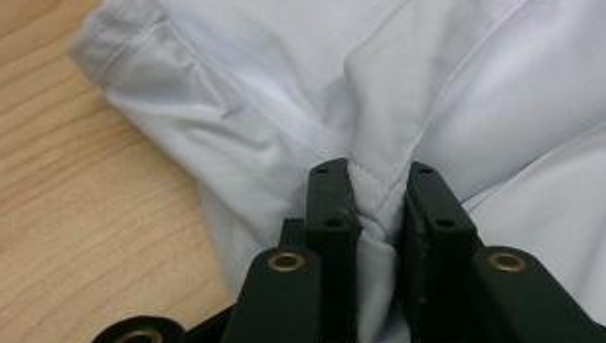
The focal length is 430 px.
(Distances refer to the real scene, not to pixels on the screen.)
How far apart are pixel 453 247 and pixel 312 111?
6.1 cm

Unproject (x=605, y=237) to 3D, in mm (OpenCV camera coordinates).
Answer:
(72, 16, 95)

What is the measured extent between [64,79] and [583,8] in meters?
0.169

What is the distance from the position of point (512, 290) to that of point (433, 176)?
0.035m

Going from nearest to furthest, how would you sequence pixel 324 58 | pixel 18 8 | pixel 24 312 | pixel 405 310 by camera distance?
pixel 405 310, pixel 24 312, pixel 324 58, pixel 18 8

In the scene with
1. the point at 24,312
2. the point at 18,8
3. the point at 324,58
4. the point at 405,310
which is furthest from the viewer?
the point at 18,8

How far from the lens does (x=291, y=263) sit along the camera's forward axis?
75 mm

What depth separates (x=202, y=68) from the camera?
0.397 feet

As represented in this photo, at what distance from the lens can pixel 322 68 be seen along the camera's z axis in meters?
0.131

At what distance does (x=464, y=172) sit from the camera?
4.17 inches

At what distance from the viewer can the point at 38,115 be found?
13.9cm

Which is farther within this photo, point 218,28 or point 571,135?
point 218,28

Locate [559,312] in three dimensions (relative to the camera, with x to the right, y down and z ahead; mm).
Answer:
(37, 20, 58)

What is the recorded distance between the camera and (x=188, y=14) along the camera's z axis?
0.145 metres

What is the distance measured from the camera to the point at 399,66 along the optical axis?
0.369 ft

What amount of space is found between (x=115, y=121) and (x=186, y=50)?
0.030 metres

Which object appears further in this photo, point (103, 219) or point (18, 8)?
point (18, 8)

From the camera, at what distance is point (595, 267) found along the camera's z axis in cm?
9.1

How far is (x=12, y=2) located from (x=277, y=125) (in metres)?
0.120

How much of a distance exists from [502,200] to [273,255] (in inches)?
2.43

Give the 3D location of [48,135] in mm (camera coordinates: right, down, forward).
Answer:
(-76, -11, 135)

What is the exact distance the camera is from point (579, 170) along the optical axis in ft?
0.338

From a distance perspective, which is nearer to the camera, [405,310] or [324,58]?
[405,310]
